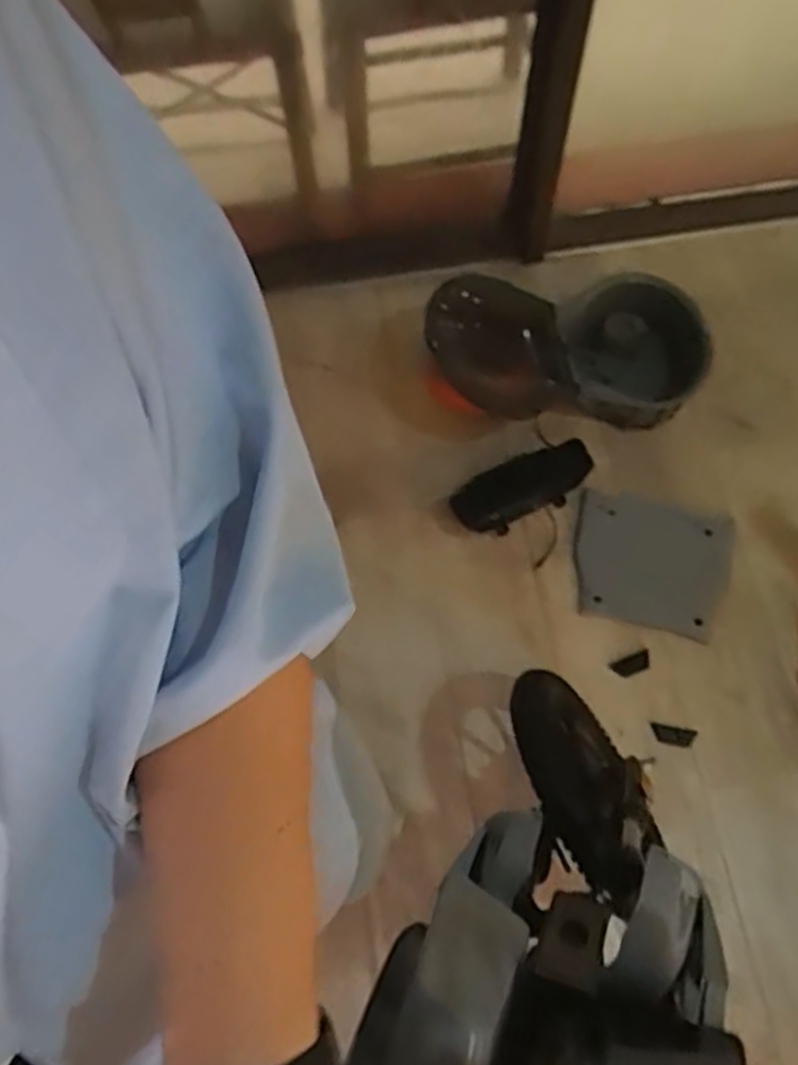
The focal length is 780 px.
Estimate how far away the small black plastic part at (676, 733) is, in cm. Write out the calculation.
Opposite edges: (649, 726), (697, 735)
True size ≈ 8.6 cm
Size in the image = √((697 − 649)² + (735 − 726)²) = 49 px
Distance from the camera = focal length × true size ÷ size in the image = 780 × 8.6 ÷ 49 = 136.9 cm
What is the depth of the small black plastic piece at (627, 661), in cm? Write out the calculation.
Opposite edges: (609, 668), (649, 651)
True size ≈ 8.0 cm
Size in the image = √((649 − 609)² + (668 − 651)²) = 43 px
Distance from the camera = focal length × true size ÷ size in the image = 780 × 8.0 ÷ 43 = 145.1 cm
